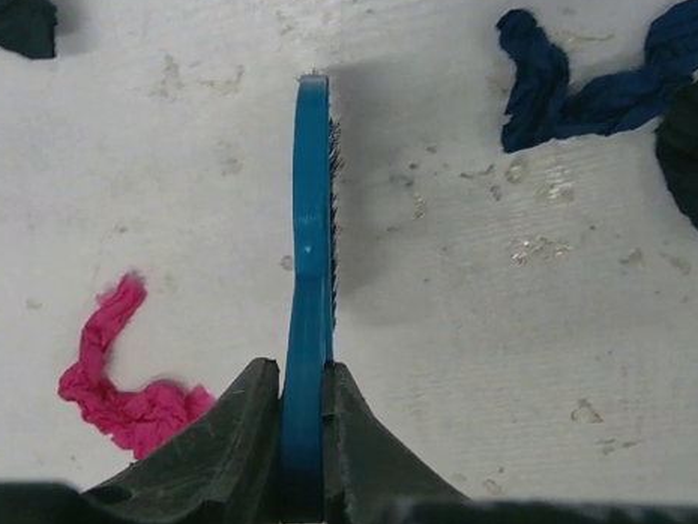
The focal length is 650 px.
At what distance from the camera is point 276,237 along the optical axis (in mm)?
274

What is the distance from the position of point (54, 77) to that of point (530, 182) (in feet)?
0.634

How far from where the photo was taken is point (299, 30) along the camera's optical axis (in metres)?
0.238

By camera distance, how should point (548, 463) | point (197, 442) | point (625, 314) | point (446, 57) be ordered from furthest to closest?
point (548, 463), point (625, 314), point (446, 57), point (197, 442)

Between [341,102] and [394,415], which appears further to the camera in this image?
[394,415]

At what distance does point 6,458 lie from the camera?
36.7 centimetres

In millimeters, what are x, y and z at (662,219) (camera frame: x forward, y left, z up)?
(240, -114, 15)

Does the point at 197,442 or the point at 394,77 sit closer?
the point at 197,442

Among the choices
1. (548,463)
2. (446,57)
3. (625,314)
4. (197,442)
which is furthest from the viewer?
(548,463)

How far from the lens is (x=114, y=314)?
30.0cm

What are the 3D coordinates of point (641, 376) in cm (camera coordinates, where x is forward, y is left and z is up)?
(26.7, -11.9, -4.7)

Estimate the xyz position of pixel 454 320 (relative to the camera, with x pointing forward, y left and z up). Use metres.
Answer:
(0.273, -0.044, -0.025)

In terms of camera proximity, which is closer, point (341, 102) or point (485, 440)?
point (341, 102)

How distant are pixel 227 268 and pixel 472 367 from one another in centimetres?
11.5

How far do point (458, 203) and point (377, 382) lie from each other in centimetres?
9.2

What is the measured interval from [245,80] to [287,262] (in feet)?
0.247

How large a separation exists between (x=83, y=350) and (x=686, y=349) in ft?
0.869

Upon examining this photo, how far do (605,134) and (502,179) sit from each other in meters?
0.038

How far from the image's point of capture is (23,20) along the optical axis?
0.781 ft

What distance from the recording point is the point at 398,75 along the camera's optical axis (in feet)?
0.781

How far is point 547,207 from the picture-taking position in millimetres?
247

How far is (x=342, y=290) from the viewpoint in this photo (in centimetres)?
27.8

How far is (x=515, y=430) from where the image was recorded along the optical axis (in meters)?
0.289
